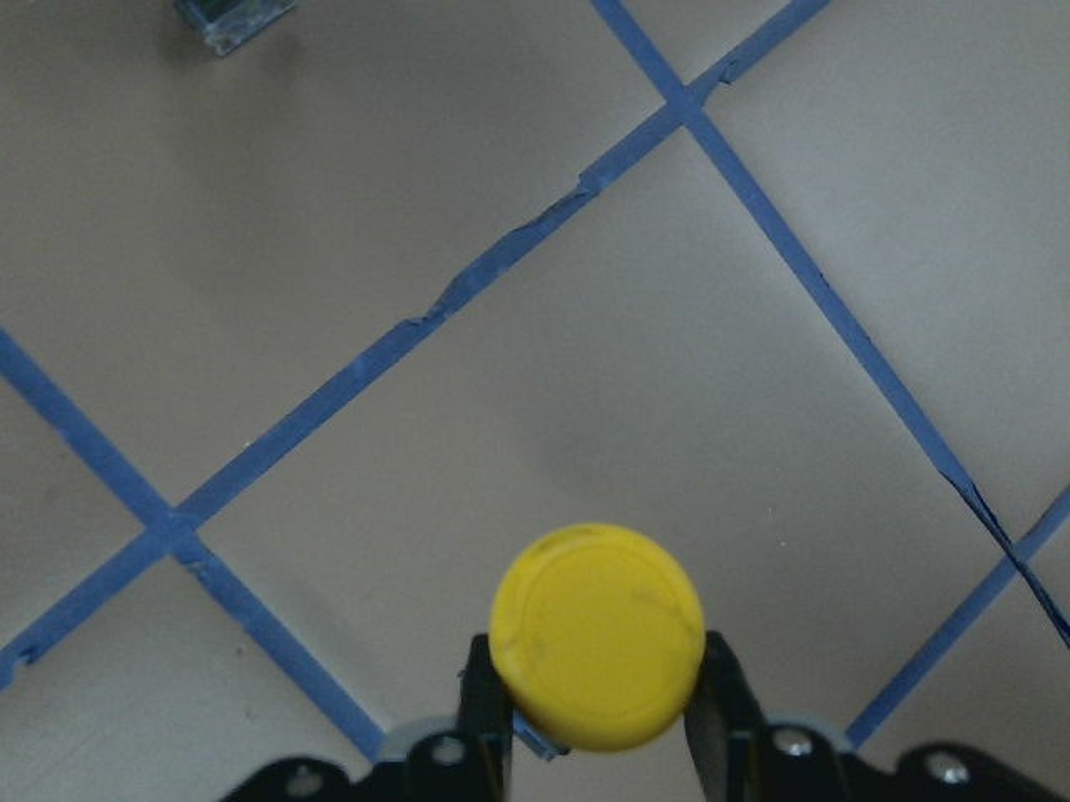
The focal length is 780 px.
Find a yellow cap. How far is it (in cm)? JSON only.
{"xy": [596, 617], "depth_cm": 14.8}
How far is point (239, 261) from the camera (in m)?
0.26
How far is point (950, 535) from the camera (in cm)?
32.4
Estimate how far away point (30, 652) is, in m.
0.24
